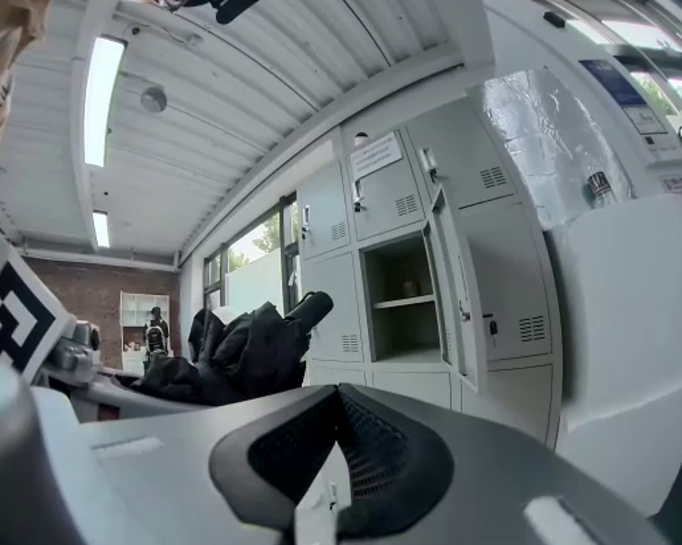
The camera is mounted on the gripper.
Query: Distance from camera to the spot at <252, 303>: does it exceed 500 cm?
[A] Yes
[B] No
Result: [B] No
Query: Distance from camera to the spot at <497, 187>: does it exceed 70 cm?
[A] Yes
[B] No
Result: [B] No
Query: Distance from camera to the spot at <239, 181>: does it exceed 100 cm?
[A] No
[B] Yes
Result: [B] Yes
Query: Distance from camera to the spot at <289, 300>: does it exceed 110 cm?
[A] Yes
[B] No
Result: [A] Yes
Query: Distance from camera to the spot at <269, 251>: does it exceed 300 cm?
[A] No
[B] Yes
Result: [A] No
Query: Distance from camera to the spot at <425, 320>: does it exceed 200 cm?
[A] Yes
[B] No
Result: [B] No
